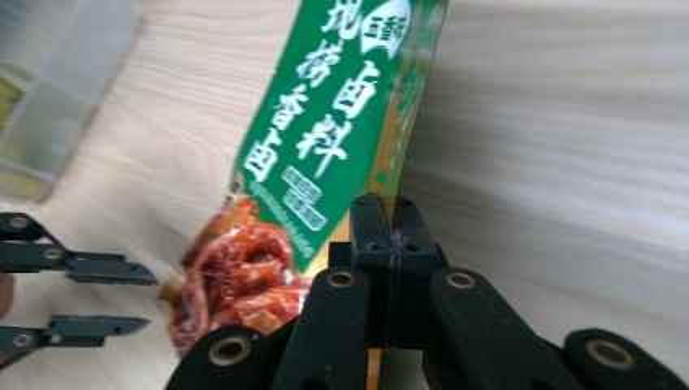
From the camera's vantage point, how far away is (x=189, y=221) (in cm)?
23.1

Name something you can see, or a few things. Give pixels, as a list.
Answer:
- packet (333, 138)

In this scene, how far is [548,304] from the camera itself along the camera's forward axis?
13.1 cm

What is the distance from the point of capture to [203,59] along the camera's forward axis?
286 mm

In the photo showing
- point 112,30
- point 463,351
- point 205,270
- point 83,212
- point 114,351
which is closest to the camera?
point 463,351

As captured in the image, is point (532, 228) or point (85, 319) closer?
point (532, 228)

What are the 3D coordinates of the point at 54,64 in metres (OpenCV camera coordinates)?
(-0.243, -0.110, 0.294)

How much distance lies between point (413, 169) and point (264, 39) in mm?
163

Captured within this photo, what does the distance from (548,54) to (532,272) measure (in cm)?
10.0

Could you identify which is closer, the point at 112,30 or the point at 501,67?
the point at 501,67

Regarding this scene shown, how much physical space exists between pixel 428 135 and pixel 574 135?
0.203ft

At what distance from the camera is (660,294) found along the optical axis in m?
0.119

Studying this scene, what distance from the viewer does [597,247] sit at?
13.0cm

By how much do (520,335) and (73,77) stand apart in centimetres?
39.0

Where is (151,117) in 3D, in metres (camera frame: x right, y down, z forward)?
(-0.160, -0.064, 0.292)

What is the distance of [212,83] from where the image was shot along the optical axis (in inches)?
10.64

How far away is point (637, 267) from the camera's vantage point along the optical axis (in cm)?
12.4

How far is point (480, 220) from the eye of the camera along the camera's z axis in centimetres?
15.1
